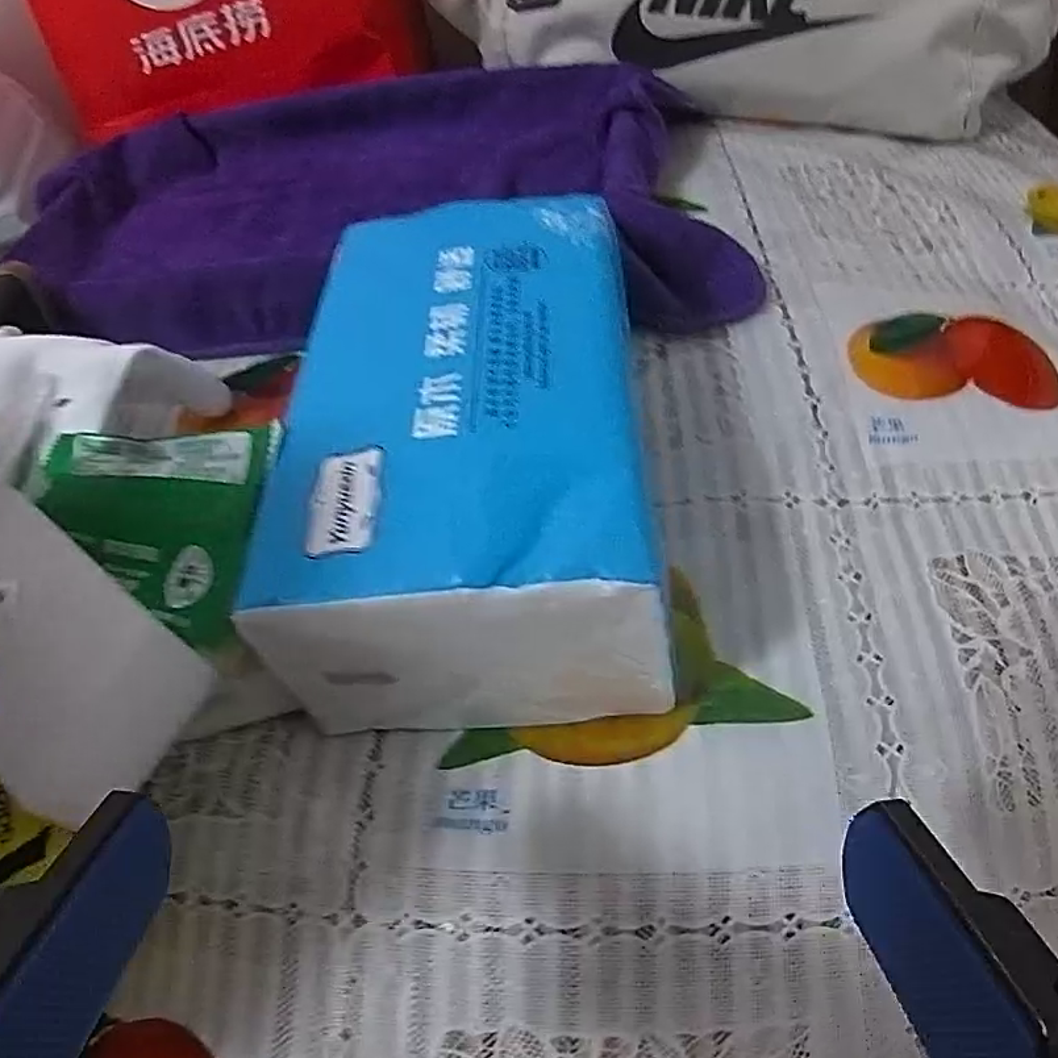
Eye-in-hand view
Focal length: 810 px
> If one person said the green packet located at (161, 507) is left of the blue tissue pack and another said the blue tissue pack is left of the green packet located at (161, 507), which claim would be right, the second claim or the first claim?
the first claim
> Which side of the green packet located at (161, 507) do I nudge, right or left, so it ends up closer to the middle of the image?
left
